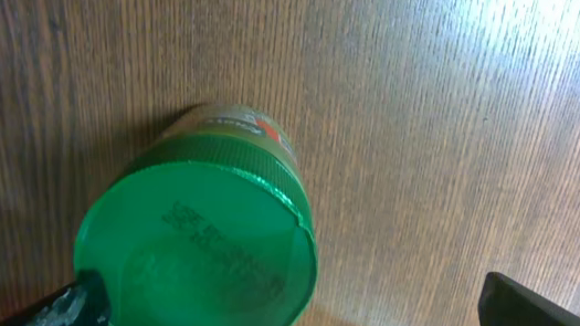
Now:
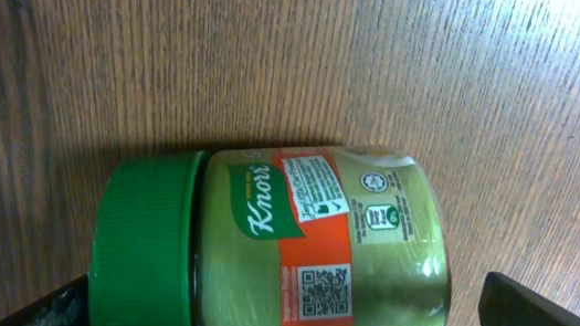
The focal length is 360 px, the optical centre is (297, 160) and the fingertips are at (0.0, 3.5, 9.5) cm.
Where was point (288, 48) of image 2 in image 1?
[254, 54]
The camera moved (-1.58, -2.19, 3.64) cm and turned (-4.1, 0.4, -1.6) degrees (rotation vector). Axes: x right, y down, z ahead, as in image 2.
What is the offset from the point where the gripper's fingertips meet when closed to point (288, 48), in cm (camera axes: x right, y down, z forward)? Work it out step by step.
In image 1: (254, 54)
Lens distortion: small
Corrected for the turn = (254, 54) rotated by (4.1, -0.4, 1.6) degrees = (254, 24)
Shift in x = 254 - 288 = -34 px
Pixels from centre = 254 - 297 = -43 px
Depth = (focal length * move right - pixels from centre * move ahead) / shift = (360 * (-1.58) - (-43) * 3.64) / (-34) = (-568.8 - (-156.52)) / (-34) = -412.28 / (-34) = 12.1 cm
Right of the camera = (x - centre x) * depth / focal length = (288 - 297) * 12.1 / 360 = -0.3 cm
Down from the camera = (y - centre y) * depth / focal length = (48 - 160) * 12.1 / 360 = -3.8 cm
Offset = (right, down, depth) - fingertips = (-0.3, -3.8, 12.1) - (0.0, 3.5, 9.5) = (-0.3, -7.3, 2.6) cm
Between the fingers? no
